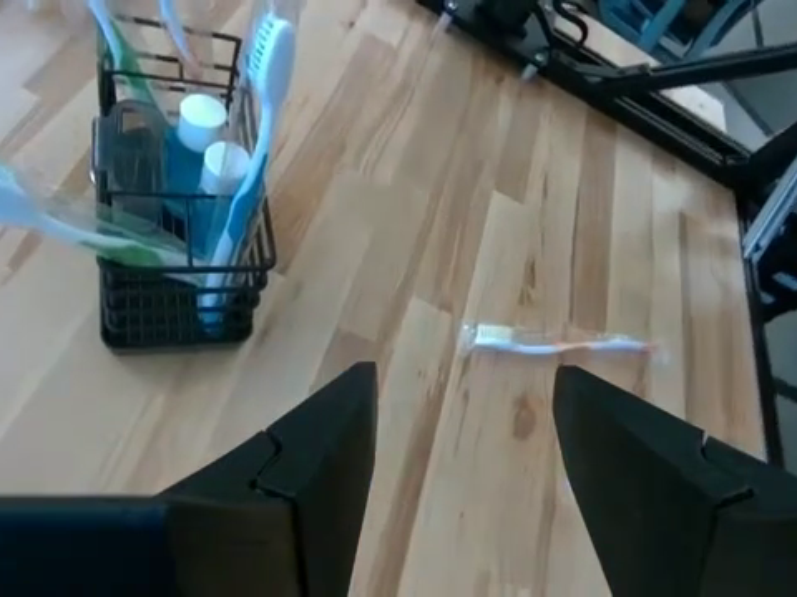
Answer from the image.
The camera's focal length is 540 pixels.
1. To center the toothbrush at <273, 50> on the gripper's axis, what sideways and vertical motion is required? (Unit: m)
left 0.065 / up 0.076
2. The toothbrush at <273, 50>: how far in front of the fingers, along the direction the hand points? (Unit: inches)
4.9
